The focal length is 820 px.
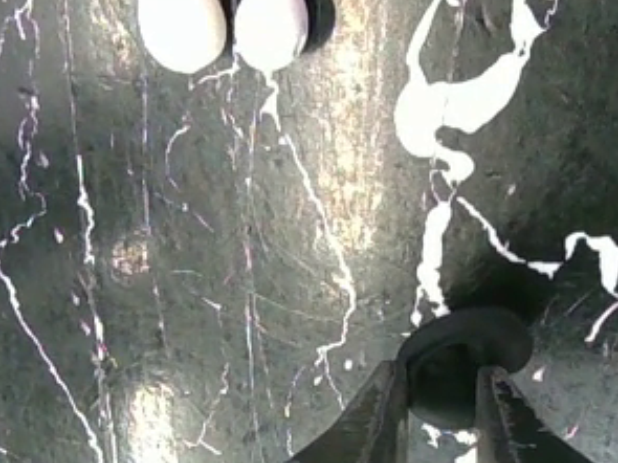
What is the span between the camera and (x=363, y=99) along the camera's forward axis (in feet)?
0.484

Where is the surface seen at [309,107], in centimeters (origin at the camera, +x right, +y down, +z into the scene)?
(0.0, -2.2, 15.2)

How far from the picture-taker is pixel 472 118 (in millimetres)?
140

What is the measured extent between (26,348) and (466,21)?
0.436 feet

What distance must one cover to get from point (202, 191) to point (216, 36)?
0.035 metres

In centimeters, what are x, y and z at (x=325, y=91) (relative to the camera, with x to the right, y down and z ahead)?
(0.3, -2.5, 15.0)

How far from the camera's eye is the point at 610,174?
0.134 meters

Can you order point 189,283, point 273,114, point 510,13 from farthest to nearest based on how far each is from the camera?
1. point 189,283
2. point 273,114
3. point 510,13

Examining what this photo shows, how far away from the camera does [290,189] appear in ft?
0.527

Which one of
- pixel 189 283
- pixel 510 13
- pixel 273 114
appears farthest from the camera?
pixel 189 283

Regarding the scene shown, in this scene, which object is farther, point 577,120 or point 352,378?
point 352,378

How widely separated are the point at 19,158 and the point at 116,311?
38 mm

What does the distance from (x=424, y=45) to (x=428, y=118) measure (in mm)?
13

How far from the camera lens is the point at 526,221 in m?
0.143

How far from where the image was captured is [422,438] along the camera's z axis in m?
0.171

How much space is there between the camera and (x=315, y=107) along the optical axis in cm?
15.2

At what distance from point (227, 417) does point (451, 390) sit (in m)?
0.066

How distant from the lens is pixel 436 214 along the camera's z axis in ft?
0.492

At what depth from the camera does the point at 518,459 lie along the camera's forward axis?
0.093m

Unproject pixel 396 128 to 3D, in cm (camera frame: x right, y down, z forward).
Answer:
(1.6, -1.8, 14.7)

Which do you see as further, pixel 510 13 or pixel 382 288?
pixel 382 288

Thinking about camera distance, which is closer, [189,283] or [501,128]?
[501,128]

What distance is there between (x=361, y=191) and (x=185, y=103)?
3.8 cm
